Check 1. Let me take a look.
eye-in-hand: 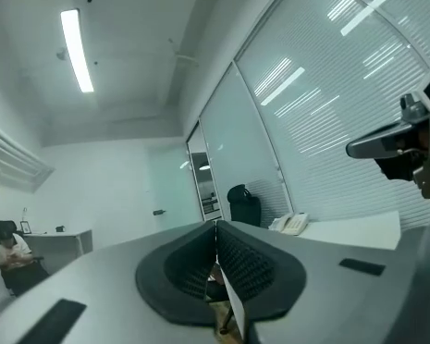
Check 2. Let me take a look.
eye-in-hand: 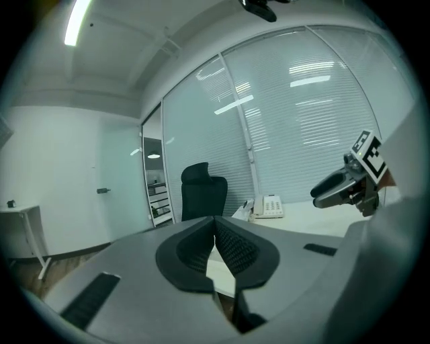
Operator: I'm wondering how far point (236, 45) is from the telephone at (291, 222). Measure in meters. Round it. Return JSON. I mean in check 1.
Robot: {"estimate_m": 1.8}
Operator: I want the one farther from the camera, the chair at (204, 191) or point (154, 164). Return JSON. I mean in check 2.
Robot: {"estimate": "point (154, 164)"}
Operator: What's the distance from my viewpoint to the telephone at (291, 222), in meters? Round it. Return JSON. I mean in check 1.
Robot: {"estimate_m": 0.8}
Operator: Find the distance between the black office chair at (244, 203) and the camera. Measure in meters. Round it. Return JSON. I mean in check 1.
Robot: {"estimate_m": 1.3}
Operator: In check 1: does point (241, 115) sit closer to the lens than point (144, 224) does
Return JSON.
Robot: {"estimate": true}
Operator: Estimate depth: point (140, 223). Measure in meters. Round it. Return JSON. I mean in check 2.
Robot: {"estimate_m": 1.6}
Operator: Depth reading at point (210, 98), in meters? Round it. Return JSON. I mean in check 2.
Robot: {"estimate_m": 0.9}
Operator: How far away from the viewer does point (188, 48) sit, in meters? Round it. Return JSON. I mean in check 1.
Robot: {"estimate_m": 1.9}
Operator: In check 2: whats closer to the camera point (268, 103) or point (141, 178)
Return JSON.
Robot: {"estimate": "point (268, 103)"}
